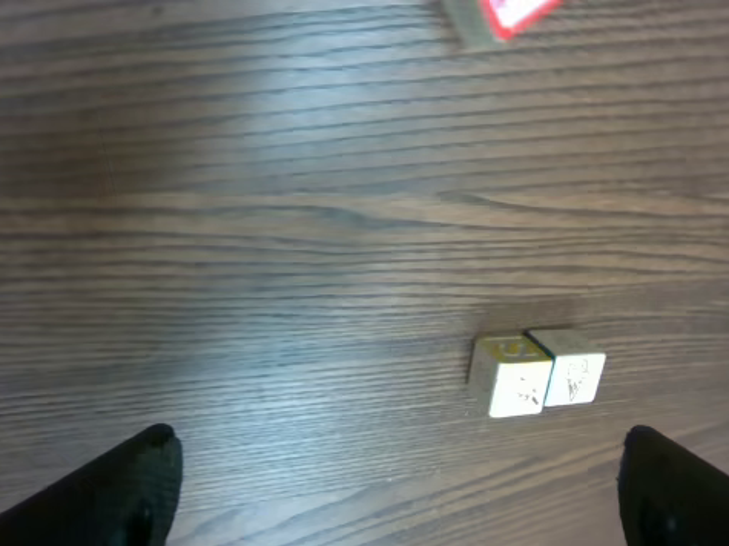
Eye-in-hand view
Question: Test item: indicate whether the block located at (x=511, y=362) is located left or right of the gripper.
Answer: right

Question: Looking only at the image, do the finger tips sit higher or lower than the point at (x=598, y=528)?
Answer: higher

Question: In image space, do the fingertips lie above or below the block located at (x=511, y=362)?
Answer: below

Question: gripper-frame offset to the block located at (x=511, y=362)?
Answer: right 5.8 centimeters, down 7.0 centimeters, forward 12.7 centimeters

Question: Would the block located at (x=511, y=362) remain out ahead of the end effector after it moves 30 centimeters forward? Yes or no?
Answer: no

